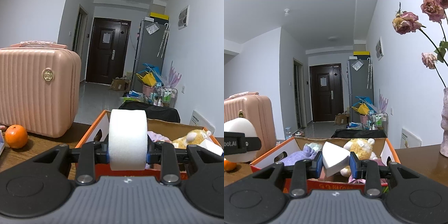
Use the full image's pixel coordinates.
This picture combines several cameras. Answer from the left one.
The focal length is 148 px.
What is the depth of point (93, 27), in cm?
415.7
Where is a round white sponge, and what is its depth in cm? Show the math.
Location: (127, 139)
Edges: (108, 139), (147, 141)
Span in the image = sqrt((147 - 108)^2 + (141 - 139)^2) = 39 px
True span: about 3.0 cm
Depth = focal length * true span / span in the image = 148 * 3.0 / 39 = 11.4 cm
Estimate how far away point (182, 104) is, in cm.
170.8
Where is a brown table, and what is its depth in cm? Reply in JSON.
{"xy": [36, 145], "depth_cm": 31.3}
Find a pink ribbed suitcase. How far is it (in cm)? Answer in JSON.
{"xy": [31, 90], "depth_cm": 30.3}
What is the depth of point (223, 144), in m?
0.461
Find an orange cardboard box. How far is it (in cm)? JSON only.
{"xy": [88, 135], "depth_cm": 29.4}
